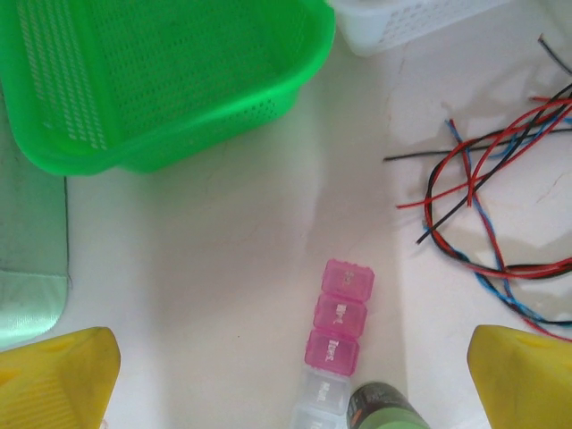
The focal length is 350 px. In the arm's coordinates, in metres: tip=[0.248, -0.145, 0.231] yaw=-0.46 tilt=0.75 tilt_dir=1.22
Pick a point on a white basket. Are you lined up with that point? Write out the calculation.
White basket: pixel (374, 26)
Spot straight below the gripper: (316, 329)
Gap right in the image ≈ 0.056 m
Gap up in the image ≈ 0.233 m
Image right, in the arm's axes = (cos(yaw), sin(yaw)) = (cos(-0.46), sin(-0.46)) = (0.896, -0.444)
Image up, in the arm's axes = (-sin(yaw), cos(yaw)) = (0.444, 0.896)
Move = gap right · image right + gap up · image up = 0.056 · (0.896, -0.444) + 0.233 · (0.444, 0.896) = (0.154, 0.184) m
Goal = tip + move = (0.248, -0.145) + (0.154, 0.184) = (0.402, 0.039) m
Distance to move = √(0.154² + 0.184²) = 0.240 m
Lined up (within 0.02 m)? 0.240 ≥ 0.02, so no
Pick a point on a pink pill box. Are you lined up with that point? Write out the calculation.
Pink pill box: pixel (349, 281)
Spot straight below the gripper: (316, 329)
Gap right in the image ≈ 0.027 m
Gap up in the image ≈ 0.037 m
Image right, in the arm's axes = (cos(yaw), sin(yaw)) = (cos(-0.46), sin(-0.46)) = (0.896, -0.444)
Image up, in the arm's axes = (-sin(yaw), cos(yaw)) = (0.444, 0.896)
Move = gap right · image right + gap up · image up = 0.027 · (0.896, -0.444) + 0.037 · (0.444, 0.896) = (0.041, 0.021) m
Goal = tip + move = (0.248, -0.145) + (0.041, 0.021) = (0.289, -0.124) m
Distance to move = √(0.041² + 0.021²) = 0.046 m
Lined up (within 0.02 m)? 0.046 ≥ 0.02, so no
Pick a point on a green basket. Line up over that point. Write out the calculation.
Green basket: pixel (134, 85)
Spot straight below the gripper: (316, 329)
Gap right in the image ≈ -0.190 m
Gap up in the image ≈ 0.253 m
Image right, in the arm's axes = (cos(yaw), sin(yaw)) = (cos(-0.46), sin(-0.46)) = (0.896, -0.444)
Image up, in the arm's axes = (-sin(yaw), cos(yaw)) = (0.444, 0.896)
Move = gap right · image right + gap up · image up = -0.190 · (0.896, -0.444) + 0.253 · (0.444, 0.896) = (-0.058, 0.311) m
Goal = tip + move = (0.248, -0.145) + (-0.058, 0.311) = (0.190, 0.166) m
Distance to move = √((-0.058)² + 0.311²) = 0.316 m
Lined up before moving (within 0.02 m)? 0.316 ≥ 0.02, so no
